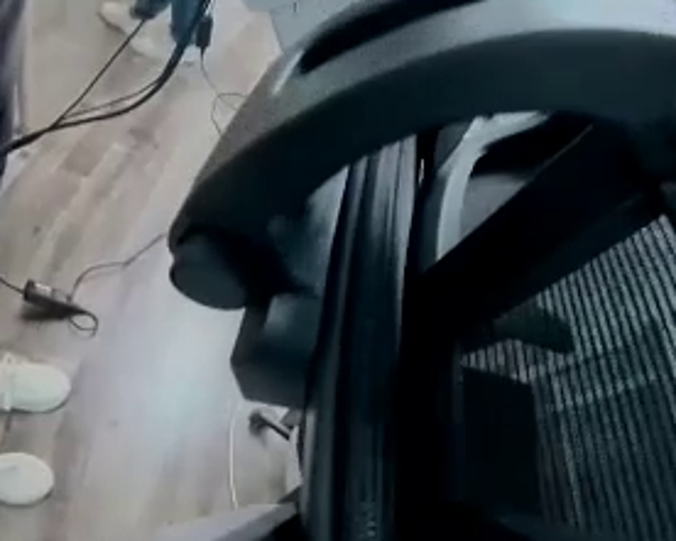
Guess how far the spot at pixel (x=148, y=79) is from the lens.
Answer: Around 4.9 feet
What's the range from the camera to the spot at pixel (x=126, y=414)?
Answer: Around 2.8 feet
Depth estimate for the spot at pixel (x=74, y=339), please.
Answer: Around 2.9 feet
